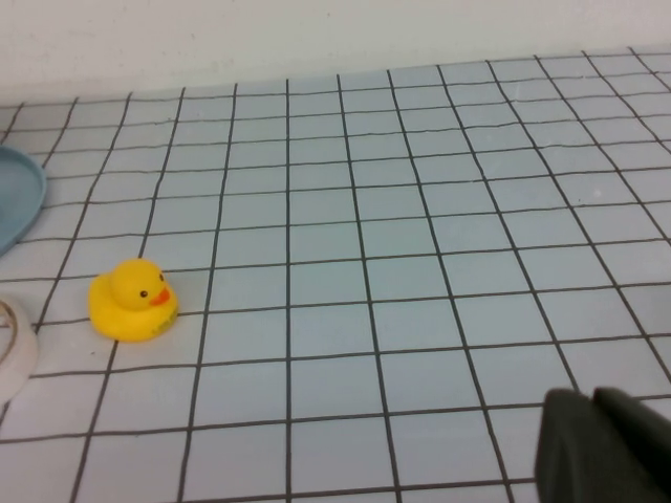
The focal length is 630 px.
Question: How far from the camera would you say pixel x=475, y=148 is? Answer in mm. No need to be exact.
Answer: ~425 millimetres.

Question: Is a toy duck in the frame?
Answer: Yes.

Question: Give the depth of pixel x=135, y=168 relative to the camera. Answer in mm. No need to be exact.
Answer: ~416 millimetres.

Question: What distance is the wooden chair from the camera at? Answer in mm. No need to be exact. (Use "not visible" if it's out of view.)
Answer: not visible

